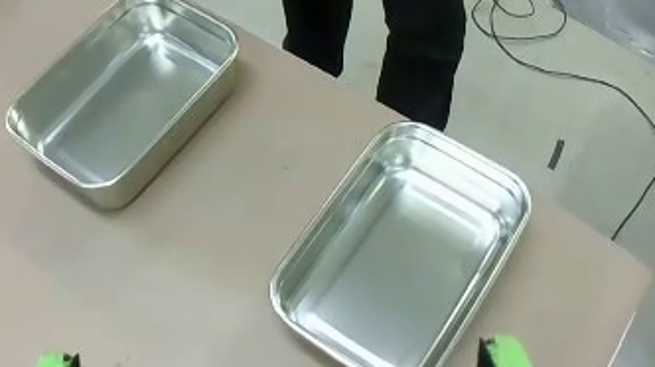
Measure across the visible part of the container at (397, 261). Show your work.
Actual size ≈ 13.1 cm
Opposite edges: (325, 206), (480, 301)
Size in the image = √((480 - 325)² + (301 - 206)²) = 182 px
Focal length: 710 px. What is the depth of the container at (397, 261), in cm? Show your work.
Depth = focal length × actual size / size in the image = 710 × 13.1 / 182 = 51.1 cm
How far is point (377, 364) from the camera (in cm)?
48.2
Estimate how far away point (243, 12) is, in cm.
182.5
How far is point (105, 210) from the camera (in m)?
0.561
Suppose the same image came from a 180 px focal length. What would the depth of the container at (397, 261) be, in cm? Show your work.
Depth = focal length × actual size / size in the image = 180 × 13.1 / 182 = 13.0 cm
